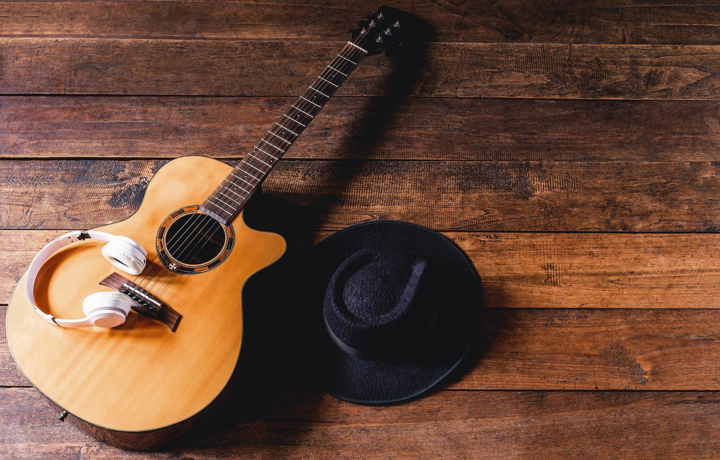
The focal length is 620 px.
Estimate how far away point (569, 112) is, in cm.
149.4
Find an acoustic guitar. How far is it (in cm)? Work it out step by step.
Pixel: (161, 286)
Opposite edges: (60, 415), (384, 9)
Size in the image = sqrt((384 - 60)^2 + (415 - 9)^2) = 519 px
Actual size: about 94.4 cm
Distance from the camera = focal length * actual size / size in the image = 620 * 94.4 / 519 = 112.8 cm
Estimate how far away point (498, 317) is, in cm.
129.4
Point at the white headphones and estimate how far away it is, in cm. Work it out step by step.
Pixel: (96, 302)
Opposite edges: (31, 303), (146, 256)
Size in the image = sqrt((146 - 31)^2 + (303 - 256)^2) = 124 px
Actual size: about 22.2 cm
Distance from the camera = focal length * actual size / size in the image = 620 * 22.2 / 124 = 111.0 cm
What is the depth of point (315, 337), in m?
1.242
